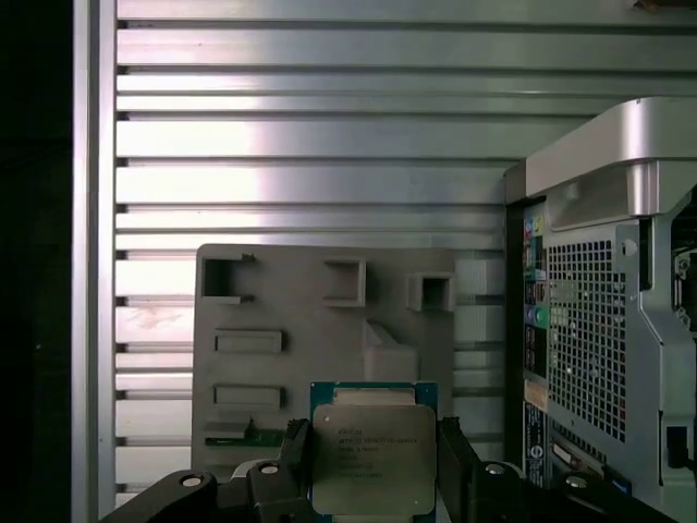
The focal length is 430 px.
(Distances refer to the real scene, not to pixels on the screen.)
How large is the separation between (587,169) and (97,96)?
38.5cm

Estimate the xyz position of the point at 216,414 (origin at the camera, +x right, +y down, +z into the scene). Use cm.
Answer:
(-10.9, 12.3, 35.9)

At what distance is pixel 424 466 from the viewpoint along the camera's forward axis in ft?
0.486

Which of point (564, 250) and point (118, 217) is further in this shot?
point (118, 217)

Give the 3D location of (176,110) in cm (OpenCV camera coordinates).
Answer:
(-14.7, -13.6, 37.0)

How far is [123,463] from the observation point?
36.5cm

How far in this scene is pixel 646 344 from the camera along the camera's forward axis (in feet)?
0.697

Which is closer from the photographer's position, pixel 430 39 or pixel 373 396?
pixel 373 396

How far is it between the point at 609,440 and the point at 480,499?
7.56 inches

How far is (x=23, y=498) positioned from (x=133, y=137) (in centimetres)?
133.0

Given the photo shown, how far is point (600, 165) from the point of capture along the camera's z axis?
0.227 metres

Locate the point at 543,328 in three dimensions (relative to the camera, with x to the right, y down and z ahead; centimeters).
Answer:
(14.7, 4.6, 32.2)

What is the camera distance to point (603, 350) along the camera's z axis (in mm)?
252

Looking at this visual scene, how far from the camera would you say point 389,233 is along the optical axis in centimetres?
37.2

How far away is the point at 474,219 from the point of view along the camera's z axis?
1.225ft

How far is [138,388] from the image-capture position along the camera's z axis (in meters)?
0.367

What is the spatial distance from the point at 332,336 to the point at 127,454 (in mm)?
203

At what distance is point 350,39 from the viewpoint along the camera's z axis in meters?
0.373

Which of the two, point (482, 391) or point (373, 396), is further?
point (482, 391)

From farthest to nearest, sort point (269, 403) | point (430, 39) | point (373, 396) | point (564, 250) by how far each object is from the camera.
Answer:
point (430, 39) → point (269, 403) → point (564, 250) → point (373, 396)

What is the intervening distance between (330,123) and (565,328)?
0.245m

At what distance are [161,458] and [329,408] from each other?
288 millimetres

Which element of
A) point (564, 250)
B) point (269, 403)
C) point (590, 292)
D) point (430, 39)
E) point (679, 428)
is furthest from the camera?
point (430, 39)
